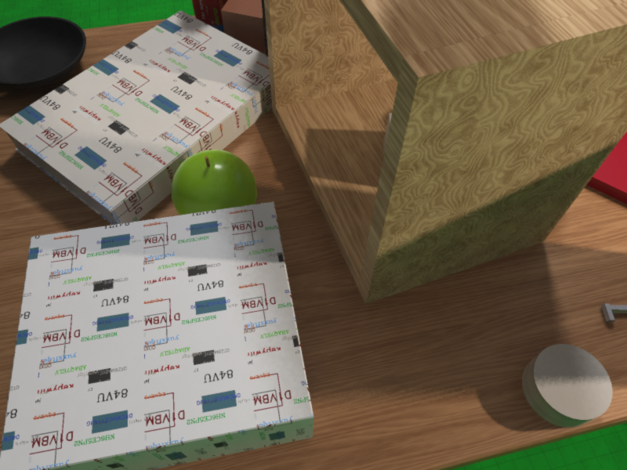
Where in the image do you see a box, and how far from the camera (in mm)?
(156,345), 321 mm

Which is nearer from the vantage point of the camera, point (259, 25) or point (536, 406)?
point (536, 406)

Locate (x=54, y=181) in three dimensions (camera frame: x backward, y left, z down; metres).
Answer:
(-0.473, 0.248, -0.051)

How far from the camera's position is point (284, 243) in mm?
438

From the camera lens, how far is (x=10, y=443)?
288 mm

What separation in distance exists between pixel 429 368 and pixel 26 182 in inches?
15.93

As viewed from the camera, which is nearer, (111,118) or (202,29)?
(111,118)

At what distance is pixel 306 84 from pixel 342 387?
0.296m

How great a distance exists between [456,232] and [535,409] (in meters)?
0.141

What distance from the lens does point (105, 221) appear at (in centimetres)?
44.8

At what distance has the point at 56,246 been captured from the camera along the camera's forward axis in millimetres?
361

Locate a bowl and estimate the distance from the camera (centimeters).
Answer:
(39, 51), 57.2 centimeters

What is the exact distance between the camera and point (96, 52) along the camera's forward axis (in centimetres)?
57.9

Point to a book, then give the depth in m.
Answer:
(144, 115), 0.475 m

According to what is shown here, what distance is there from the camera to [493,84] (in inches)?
9.33

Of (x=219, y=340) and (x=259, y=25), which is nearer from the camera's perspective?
(x=219, y=340)

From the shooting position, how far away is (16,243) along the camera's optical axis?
1.425 feet

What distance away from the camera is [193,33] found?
547mm

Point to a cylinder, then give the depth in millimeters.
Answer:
[567,385], 348 millimeters

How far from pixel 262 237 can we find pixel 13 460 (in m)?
0.203

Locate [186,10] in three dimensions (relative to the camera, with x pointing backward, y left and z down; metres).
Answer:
(-1.789, 0.458, -0.813)
